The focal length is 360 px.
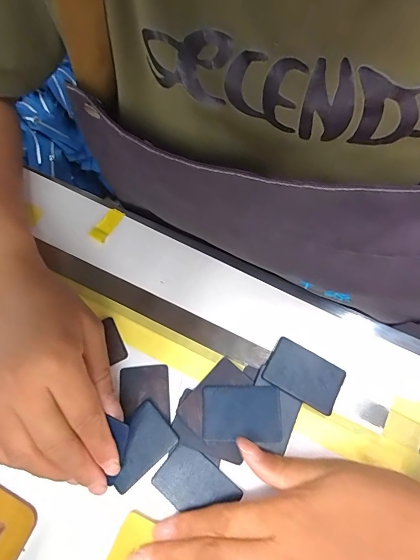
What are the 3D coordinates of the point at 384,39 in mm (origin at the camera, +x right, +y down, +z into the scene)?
(72, -99, 150)

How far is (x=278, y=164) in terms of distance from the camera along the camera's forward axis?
0.208 metres

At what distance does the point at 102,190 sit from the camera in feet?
2.013

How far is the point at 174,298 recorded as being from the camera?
291mm

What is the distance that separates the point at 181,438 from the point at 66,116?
603mm

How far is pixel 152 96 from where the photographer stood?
0.208 meters

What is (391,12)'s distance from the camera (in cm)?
14.3

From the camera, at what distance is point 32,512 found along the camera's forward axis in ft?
0.772

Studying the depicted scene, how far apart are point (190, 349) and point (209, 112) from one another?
160 mm

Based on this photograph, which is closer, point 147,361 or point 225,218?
point 225,218

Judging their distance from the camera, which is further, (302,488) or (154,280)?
(154,280)

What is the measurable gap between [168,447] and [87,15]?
0.260 meters

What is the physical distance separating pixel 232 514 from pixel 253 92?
235 millimetres

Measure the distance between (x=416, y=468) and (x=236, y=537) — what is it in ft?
0.416

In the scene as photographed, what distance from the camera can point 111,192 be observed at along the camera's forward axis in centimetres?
62.4

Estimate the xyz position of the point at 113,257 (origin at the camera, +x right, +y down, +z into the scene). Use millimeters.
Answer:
(-78, -18, 295)

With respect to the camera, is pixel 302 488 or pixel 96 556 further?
pixel 96 556

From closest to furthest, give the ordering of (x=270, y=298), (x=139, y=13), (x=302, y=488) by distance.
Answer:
(x=139, y=13)
(x=302, y=488)
(x=270, y=298)

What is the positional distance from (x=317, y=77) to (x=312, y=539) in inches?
9.02

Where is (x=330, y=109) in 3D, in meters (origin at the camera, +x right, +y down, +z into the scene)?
(0.058, -0.083, 0.176)

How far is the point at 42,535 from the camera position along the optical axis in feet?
0.764

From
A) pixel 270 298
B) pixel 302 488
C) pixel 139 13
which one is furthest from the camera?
pixel 270 298

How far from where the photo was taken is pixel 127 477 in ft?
0.786
